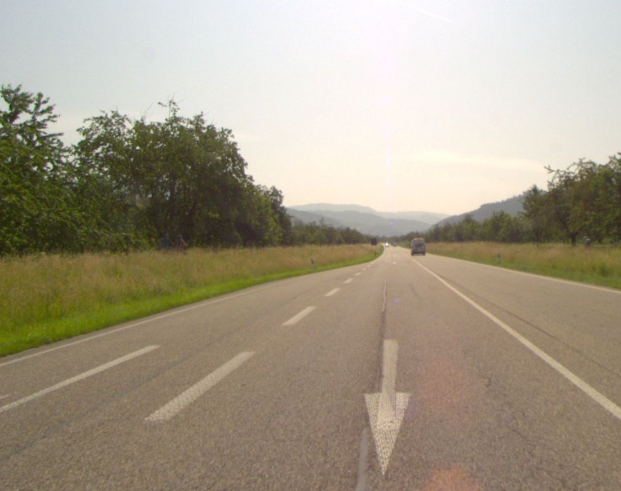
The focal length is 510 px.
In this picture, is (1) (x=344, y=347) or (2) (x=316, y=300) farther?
(2) (x=316, y=300)

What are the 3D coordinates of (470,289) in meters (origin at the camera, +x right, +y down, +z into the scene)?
(5.79, 1.57, 17.55)

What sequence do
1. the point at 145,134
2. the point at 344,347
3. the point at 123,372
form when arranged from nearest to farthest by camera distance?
the point at 123,372, the point at 344,347, the point at 145,134

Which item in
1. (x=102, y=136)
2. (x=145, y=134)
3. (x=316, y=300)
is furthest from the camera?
(x=102, y=136)

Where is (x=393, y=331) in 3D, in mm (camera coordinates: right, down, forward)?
(1711, 1678, 9904)

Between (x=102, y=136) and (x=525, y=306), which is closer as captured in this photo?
(x=525, y=306)

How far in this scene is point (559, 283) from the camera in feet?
59.2

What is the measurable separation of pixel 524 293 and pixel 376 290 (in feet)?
17.9

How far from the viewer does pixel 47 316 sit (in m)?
13.4

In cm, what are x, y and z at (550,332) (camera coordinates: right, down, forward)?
(439, 159, 870)

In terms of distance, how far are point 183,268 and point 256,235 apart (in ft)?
82.9

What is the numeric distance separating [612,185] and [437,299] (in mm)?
27664

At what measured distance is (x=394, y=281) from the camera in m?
22.4

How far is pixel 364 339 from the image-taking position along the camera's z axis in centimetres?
923

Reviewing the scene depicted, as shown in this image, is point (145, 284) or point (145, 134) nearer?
point (145, 284)

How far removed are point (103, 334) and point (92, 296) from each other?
5.30 meters

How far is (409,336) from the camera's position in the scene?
9.15 meters

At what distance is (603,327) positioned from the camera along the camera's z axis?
8.89 metres

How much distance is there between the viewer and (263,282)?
81.6 feet

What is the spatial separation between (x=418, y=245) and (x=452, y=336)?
217ft

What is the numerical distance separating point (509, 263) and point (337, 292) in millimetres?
18231

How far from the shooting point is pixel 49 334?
11.2 metres

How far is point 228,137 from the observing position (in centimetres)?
4073
